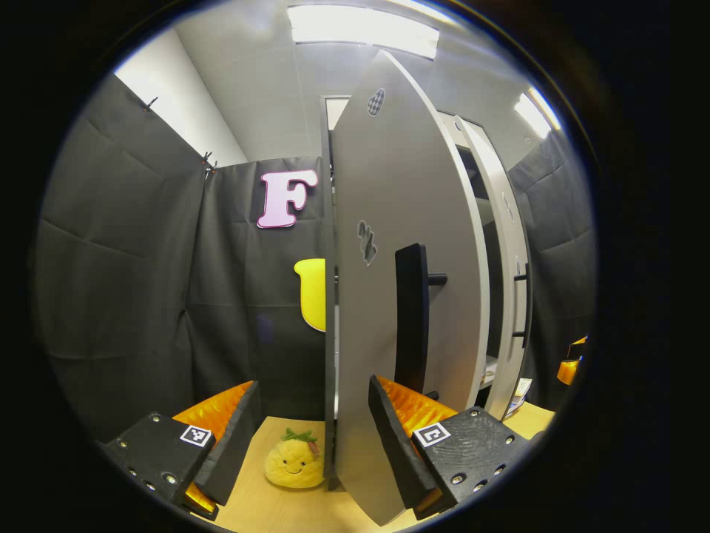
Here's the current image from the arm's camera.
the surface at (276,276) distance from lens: 105.4 cm
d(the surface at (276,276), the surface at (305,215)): 37.2 cm
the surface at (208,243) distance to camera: 102.7 cm
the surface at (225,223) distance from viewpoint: 106.1 cm
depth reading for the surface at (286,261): 107.2 cm
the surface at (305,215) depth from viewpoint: 112.3 cm
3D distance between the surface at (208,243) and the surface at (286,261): 43.6 cm
